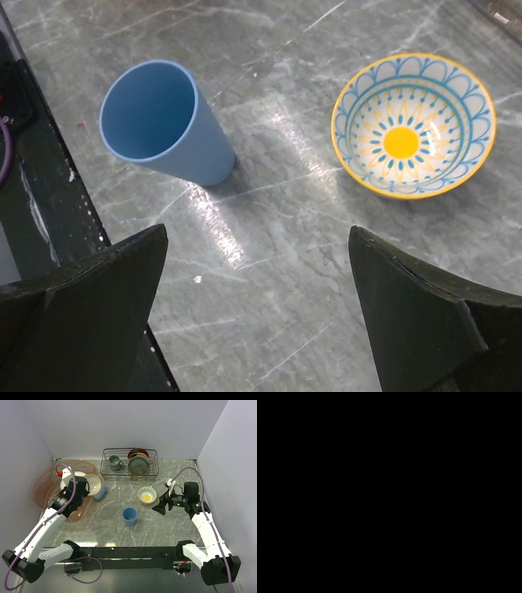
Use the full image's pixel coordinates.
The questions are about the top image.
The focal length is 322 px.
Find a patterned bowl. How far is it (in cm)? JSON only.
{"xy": [411, 123], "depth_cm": 29.6}
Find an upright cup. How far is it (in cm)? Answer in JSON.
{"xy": [164, 123], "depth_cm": 32.1}
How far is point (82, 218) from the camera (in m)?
0.39
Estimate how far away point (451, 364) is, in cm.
6.6
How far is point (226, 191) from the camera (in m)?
0.36
